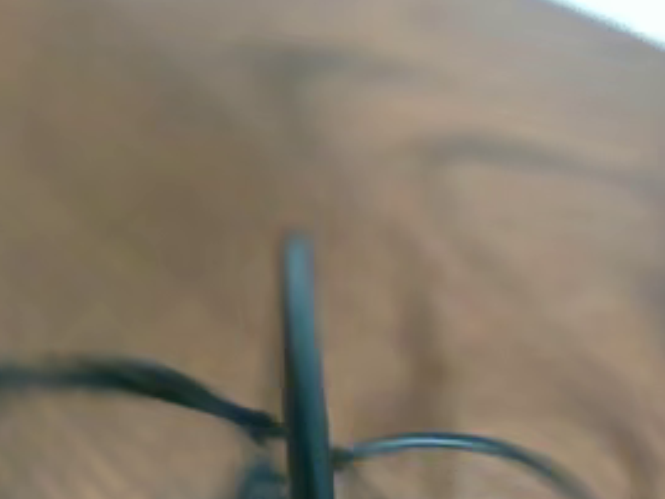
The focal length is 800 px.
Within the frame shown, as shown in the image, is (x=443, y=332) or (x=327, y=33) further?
(x=327, y=33)

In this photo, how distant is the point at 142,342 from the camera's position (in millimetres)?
333

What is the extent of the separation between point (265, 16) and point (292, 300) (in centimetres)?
15.2

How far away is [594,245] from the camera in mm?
314

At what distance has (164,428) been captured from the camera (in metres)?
0.32

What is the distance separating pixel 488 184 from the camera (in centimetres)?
33.4

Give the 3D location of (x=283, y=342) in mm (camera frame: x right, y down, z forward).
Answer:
(-20, 37, 315)

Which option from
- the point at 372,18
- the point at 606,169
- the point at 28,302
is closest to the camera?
the point at 606,169

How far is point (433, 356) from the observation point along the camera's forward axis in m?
0.31

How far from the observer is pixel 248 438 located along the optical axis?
1.005ft

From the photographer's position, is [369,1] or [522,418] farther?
[369,1]

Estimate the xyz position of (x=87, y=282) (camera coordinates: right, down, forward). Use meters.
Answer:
(-0.108, 0.015, 0.350)

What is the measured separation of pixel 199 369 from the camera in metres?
0.32

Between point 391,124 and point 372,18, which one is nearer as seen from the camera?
point 391,124

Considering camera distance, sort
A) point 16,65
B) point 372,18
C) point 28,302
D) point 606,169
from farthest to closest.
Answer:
point 16,65 > point 372,18 > point 28,302 > point 606,169

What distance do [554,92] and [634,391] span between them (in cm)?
13.1

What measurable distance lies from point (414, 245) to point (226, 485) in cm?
12.1

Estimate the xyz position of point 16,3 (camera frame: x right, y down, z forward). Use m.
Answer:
(-0.168, -0.130, 0.431)

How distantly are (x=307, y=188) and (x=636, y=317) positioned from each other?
0.14m

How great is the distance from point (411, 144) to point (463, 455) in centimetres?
13.4

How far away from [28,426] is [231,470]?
9.2 cm

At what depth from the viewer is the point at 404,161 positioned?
1.134 ft

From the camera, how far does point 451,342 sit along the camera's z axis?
1.011 feet
